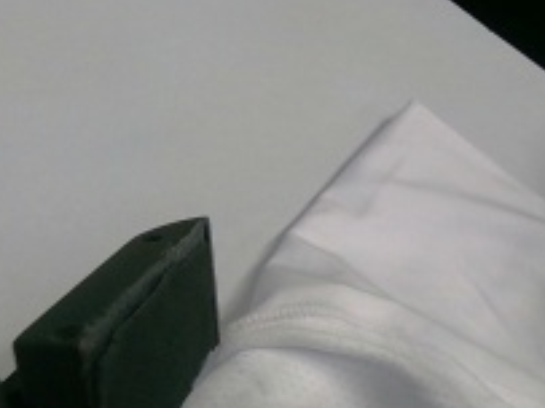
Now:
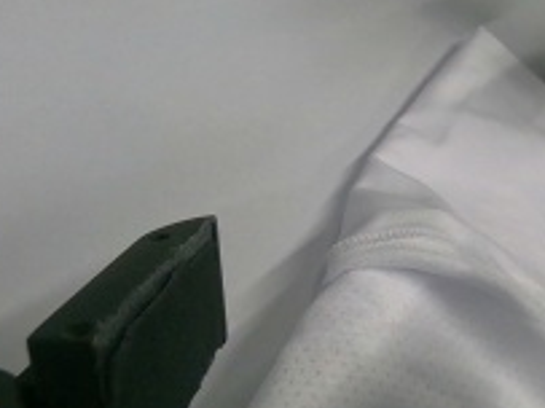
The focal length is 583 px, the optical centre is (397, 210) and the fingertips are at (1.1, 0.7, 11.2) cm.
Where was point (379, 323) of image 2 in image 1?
[261, 403]
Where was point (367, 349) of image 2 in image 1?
out of view
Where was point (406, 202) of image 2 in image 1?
[311, 278]
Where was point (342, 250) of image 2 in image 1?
[234, 331]
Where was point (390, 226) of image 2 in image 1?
[286, 305]
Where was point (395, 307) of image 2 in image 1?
[281, 386]
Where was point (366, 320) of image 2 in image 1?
[247, 401]
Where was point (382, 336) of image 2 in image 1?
out of view
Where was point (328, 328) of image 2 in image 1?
out of view
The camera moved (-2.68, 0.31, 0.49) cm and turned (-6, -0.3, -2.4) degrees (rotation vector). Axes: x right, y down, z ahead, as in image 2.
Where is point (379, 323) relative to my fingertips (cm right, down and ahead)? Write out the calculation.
In image 1: (261, 403)
Lens distortion: small
With the camera's turn undone = (261, 403) rotated by (6, 0.3, 2.4) degrees = (261, 332)
Shift in x = 261 - 379 = -118 px
Pixels from centre = 261 - 397 = -136 px
Depth = (focal length * move right - pixels from centre * move ahead) / shift = (583 * (-2.68) - (-136) * 0.49) / (-118) = (-1562.44 - (-66.64)) / (-118) = -1495.8 / (-118) = 12.7 cm
Right of the camera = (x - centre x) * depth / focal length = (379 - 397) * 12.7 / 583 = -0.4 cm
Down from the camera = (y - centre y) * depth / focal length = (323 - 210) * 12.7 / 583 = 2.5 cm
Offset = (right, down, depth) - fingertips = (-0.4, 2.5, 12.7) - (1.1, 0.7, 11.2) = (-1.5, 1.8, 1.5) cm
Between the fingers? no
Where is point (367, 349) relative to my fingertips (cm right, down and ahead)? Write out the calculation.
In image 1: out of view, so can't triangulate
Depth by eye ~ 12.3 cm
Right of the camera = (x - centre x) * depth / focal length = (367 - 397) * 12.3 / 583 = -0.6 cm
Down from the camera = (y - centre y) * depth / focal length = (349 - 210) * 12.3 / 583 = 2.9 cm
Offset = (right, down, depth) - fingertips = (-0.6, 2.9, 12.3) - (1.1, 0.7, 11.2) = (-1.7, 2.2, 1.1) cm
Between the fingers? no
